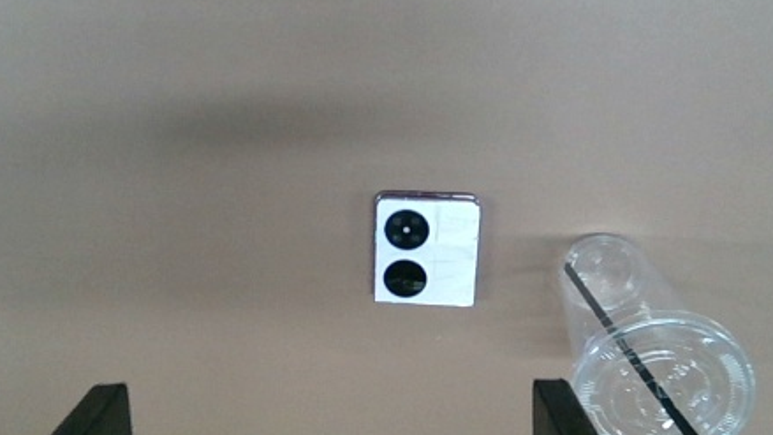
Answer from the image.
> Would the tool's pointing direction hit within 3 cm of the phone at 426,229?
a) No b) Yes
a)
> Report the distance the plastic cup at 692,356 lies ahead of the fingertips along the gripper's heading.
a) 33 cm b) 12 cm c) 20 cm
c)
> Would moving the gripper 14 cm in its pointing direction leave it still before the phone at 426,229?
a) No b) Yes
b)
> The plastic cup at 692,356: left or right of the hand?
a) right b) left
a)
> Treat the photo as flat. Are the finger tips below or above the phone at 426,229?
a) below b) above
a)
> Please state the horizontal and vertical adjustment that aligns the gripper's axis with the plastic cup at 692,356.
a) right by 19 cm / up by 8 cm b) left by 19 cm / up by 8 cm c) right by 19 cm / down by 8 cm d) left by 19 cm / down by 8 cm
c)
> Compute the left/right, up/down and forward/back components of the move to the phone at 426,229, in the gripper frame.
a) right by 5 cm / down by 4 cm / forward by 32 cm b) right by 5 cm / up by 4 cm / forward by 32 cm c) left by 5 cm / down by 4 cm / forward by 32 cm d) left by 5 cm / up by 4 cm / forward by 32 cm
a)
